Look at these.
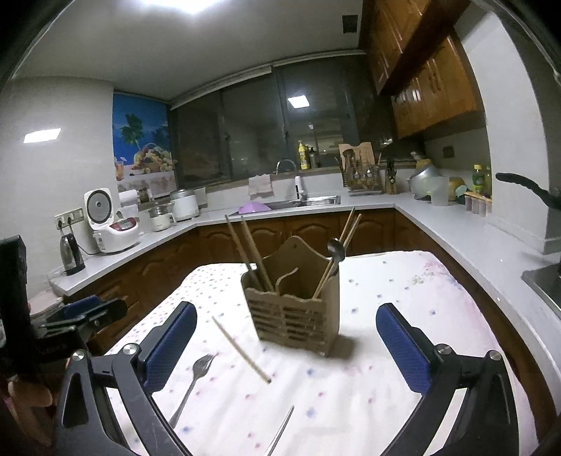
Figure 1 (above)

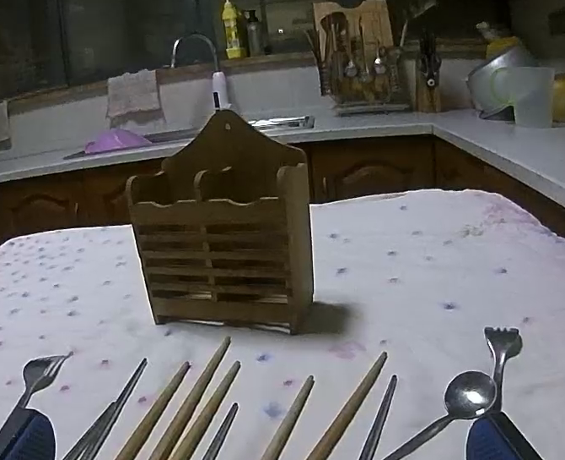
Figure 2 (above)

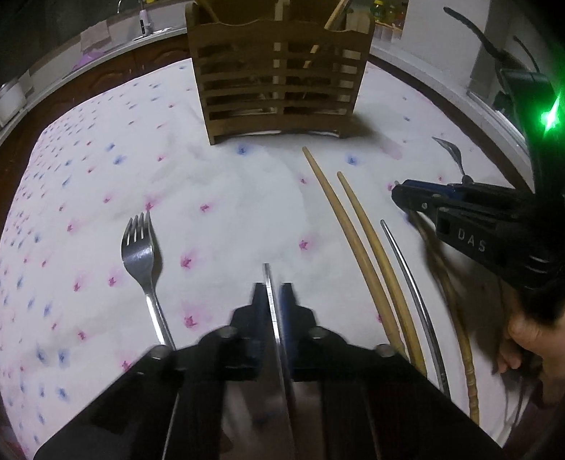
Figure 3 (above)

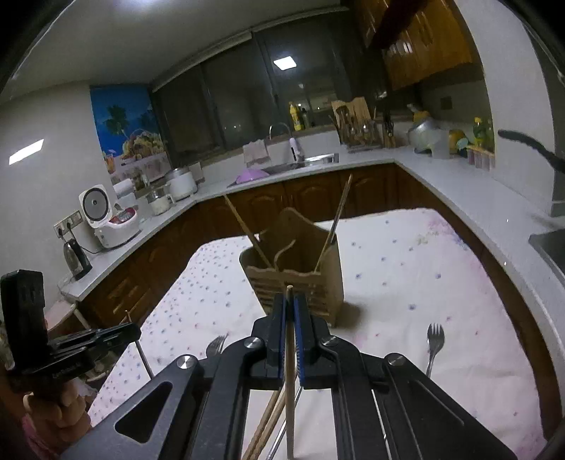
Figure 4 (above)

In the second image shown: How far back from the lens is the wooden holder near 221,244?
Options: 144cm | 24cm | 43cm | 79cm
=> 43cm
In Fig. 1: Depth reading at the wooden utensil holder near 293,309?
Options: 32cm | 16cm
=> 32cm
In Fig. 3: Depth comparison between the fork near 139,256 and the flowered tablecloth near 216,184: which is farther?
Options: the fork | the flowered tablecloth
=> the flowered tablecloth
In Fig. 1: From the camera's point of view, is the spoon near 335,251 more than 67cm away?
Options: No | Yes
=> No
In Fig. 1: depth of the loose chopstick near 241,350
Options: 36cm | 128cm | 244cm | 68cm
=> 36cm
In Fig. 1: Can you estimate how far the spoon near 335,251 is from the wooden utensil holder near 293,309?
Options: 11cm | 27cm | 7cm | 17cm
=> 11cm
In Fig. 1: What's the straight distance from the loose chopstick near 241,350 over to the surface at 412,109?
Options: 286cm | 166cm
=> 166cm
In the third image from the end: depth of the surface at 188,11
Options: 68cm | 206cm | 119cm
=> 206cm
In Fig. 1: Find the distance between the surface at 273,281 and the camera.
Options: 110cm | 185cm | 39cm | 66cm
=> 39cm
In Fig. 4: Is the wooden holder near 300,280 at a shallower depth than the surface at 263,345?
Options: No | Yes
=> No
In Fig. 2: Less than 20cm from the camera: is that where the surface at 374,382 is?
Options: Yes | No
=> No
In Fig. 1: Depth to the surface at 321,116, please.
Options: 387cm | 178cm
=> 178cm
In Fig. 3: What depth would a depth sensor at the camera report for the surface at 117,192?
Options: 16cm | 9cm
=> 16cm
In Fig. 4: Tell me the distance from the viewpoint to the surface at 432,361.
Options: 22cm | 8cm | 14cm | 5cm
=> 22cm
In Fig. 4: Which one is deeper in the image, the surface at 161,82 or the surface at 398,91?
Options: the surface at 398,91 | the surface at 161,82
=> the surface at 161,82
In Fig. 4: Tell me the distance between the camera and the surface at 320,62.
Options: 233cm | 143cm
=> 143cm
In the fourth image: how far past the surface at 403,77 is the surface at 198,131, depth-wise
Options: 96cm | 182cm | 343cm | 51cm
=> 96cm
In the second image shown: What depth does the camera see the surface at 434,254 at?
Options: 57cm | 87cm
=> 57cm
